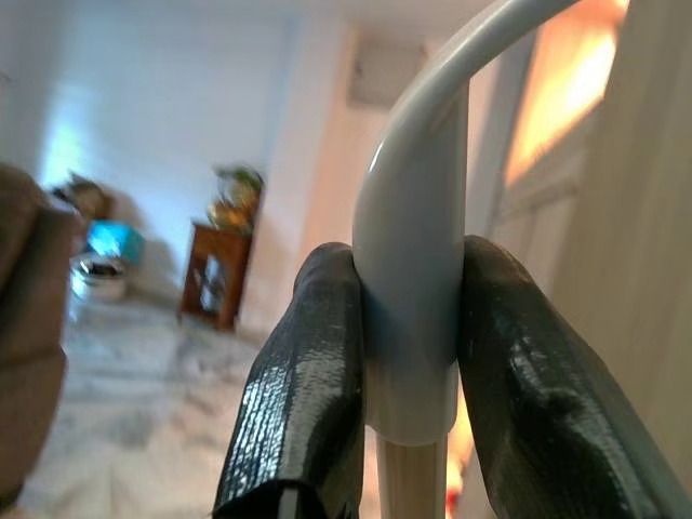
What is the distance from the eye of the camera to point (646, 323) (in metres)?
0.78

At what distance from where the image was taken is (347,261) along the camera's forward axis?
86mm

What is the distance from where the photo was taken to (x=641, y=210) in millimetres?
773

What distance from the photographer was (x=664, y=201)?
0.76 m

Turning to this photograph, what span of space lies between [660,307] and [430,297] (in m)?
0.88

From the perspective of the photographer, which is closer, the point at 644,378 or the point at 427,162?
the point at 427,162

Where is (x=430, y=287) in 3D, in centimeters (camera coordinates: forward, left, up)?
(7.9, -1.6, -0.7)

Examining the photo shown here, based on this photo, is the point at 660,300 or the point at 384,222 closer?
the point at 384,222

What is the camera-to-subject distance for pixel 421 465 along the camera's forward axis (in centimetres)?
10.4

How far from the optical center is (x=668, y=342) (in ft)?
2.52

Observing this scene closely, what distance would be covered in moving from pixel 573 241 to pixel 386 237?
0.84 m

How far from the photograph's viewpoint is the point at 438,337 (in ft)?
0.27

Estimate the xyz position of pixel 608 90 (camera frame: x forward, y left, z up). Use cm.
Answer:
(80.8, -48.8, 29.6)

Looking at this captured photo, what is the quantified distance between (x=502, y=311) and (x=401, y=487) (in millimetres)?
69

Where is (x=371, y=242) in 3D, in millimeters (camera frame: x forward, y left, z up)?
(78, -5, 1)

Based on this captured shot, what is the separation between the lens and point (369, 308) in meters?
0.08

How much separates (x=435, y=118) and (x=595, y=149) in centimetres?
86.9

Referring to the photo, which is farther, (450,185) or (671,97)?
(671,97)

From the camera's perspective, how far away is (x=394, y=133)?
7.1cm

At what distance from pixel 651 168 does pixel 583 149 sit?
118mm

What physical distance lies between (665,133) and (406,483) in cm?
91.4
